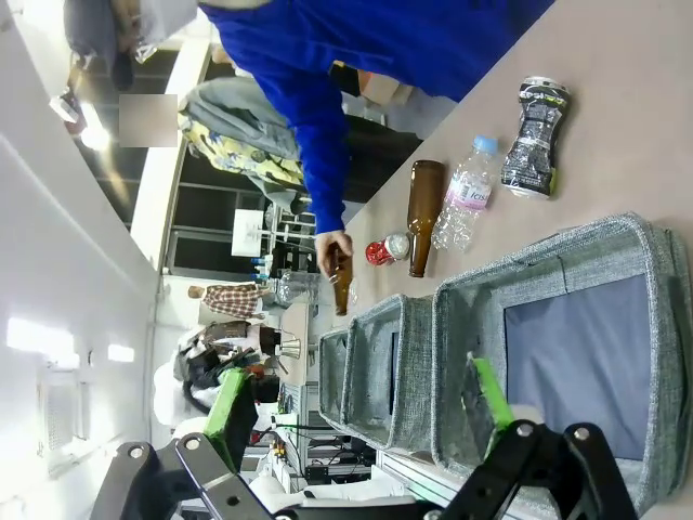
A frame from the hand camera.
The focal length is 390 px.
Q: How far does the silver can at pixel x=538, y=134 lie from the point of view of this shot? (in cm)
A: 36.3 cm
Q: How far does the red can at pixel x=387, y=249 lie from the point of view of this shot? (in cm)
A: 75.5 cm
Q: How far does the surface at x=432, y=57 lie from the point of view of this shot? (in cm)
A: 56.3 cm
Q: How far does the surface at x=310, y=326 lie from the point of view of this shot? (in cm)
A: 215.9 cm
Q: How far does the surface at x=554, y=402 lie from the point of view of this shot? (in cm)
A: 34.5 cm
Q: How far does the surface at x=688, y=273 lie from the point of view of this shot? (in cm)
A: 22.2 cm
